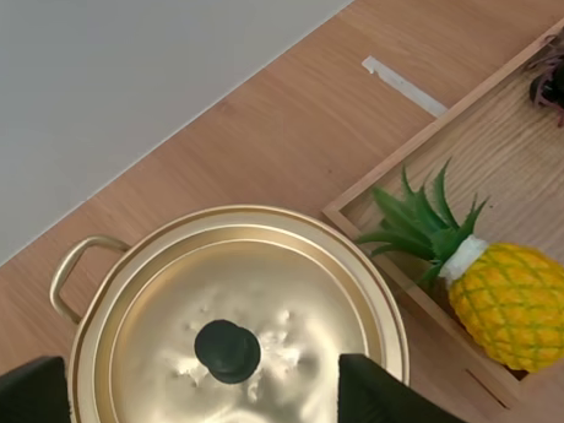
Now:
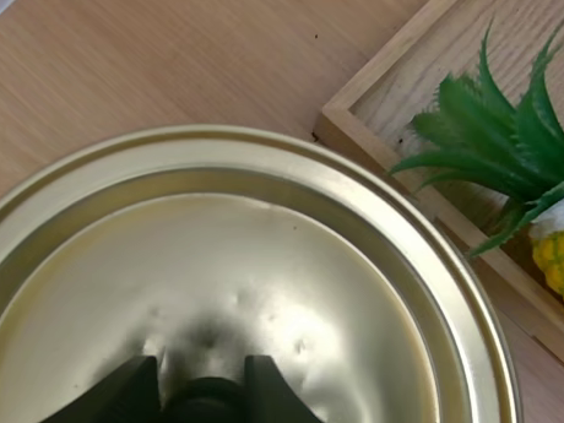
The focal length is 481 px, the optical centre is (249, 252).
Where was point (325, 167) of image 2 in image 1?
[301, 228]
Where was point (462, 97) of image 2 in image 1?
[389, 198]
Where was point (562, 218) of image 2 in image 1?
[453, 272]
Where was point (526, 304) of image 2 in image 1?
[450, 337]
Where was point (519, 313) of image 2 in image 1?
[451, 348]
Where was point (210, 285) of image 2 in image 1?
[233, 283]
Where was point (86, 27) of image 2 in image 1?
[193, 162]
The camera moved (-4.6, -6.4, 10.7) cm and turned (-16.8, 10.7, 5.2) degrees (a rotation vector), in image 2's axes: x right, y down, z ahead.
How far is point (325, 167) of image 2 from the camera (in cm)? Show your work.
Same point in image 1: (301, 228)
Lens distortion: small
Corrected for the turn = (301, 228) rotated by (16.8, -10.7, -5.2) degrees = (202, 79)
Shift in x = 202 - 325 = -123 px
Pixels from centre = 202 - 249 = -47 px
Depth = (focal length * move right - pixels from centre * move ahead) / shift = (481 * (-4.6) - (-47) * 10.7) / (-123) = (-2212.6 - (-502.9)) / (-123) = -1709.7 / (-123) = 13.9 cm
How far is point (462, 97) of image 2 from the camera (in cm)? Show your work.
Same point in image 1: (389, 198)
Lens distortion: small
Corrected for the turn = (389, 198) rotated by (16.8, -10.7, -5.2) degrees = (290, 41)
Shift in x = 290 - 462 = -172 px
Pixels from centre = 290 - 249 = 41 px
Depth = (focal length * move right - pixels from centre * move ahead) / shift = (481 * (-4.6) - 41 * 10.7) / (-172) = (-2212.6 - 438.7) / (-172) = -2651.3 / (-172) = 15.4 cm
